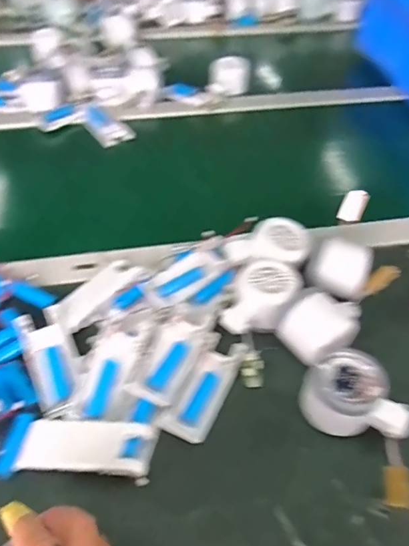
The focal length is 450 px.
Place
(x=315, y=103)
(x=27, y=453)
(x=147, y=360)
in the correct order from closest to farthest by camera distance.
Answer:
(x=27, y=453) < (x=147, y=360) < (x=315, y=103)

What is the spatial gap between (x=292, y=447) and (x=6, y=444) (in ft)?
0.771

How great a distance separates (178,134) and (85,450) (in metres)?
0.588

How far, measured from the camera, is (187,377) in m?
0.411

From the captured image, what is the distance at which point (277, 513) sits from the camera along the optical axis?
1.146 ft

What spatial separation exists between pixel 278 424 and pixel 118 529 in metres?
0.152

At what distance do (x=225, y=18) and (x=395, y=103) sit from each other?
42.9cm

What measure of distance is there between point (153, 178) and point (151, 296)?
1.391ft

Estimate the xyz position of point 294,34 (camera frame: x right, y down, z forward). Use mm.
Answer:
(205, -542, 1031)

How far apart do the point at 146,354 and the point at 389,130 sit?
65.0 cm

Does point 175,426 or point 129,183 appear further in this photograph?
point 129,183

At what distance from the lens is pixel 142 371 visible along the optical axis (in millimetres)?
408

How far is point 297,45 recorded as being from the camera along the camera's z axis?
3.452 feet

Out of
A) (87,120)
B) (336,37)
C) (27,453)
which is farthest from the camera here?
(336,37)

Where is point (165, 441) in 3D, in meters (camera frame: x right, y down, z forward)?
(-0.033, 0.142, 0.380)

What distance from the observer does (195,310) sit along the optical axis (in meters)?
0.455

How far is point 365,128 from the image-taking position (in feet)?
2.707

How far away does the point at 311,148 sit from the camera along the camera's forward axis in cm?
84.0

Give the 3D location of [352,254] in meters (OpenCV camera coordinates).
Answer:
(0.150, -0.019, 0.458)

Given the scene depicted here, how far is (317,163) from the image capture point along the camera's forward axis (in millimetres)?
844

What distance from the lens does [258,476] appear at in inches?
14.48

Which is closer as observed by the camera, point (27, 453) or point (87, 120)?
point (27, 453)

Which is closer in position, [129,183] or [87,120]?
[87,120]
